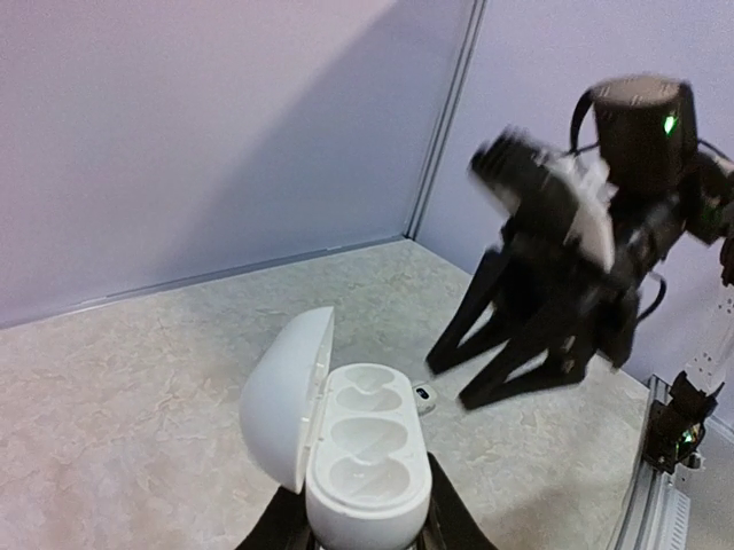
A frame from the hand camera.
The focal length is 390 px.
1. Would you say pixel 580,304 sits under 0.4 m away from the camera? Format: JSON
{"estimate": true}
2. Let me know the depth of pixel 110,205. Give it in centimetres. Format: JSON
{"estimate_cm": 47.6}
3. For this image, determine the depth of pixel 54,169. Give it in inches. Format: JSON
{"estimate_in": 15.3}
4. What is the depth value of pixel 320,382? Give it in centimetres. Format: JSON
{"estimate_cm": 8.7}
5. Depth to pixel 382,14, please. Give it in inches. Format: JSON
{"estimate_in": 25.4}
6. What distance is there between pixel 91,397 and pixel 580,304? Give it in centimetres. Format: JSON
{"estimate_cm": 48.1}
